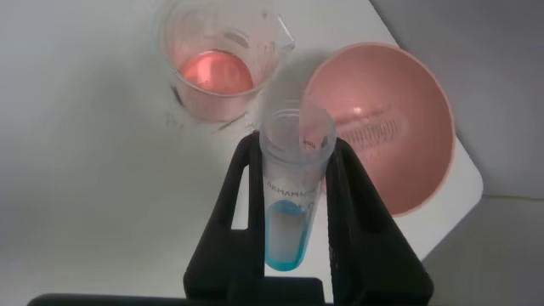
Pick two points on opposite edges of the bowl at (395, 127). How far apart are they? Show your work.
Physical size ≈ 14.8 cm
Edge pixels: (339, 51), (442, 183)
Apparent size = √((442 - 339)² + (183 - 51)²) = 167 px
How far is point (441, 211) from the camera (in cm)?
33.1
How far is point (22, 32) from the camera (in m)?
0.24
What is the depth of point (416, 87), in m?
0.26
